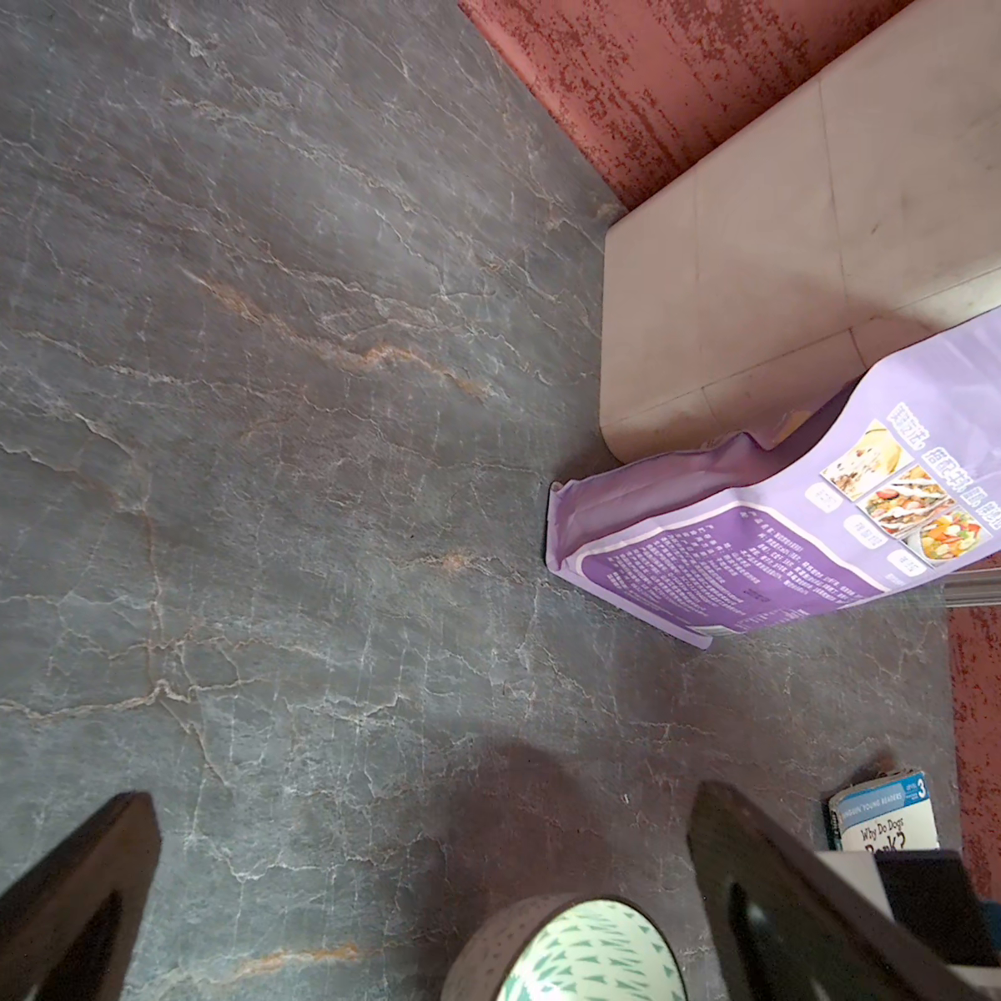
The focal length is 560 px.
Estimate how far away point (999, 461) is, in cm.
24.7
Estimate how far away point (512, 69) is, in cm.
45.6
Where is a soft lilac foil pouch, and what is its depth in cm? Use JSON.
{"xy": [989, 432], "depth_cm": 23.4}
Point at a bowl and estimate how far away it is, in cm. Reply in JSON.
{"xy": [566, 947], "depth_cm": 23.4}
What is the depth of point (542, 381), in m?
0.37
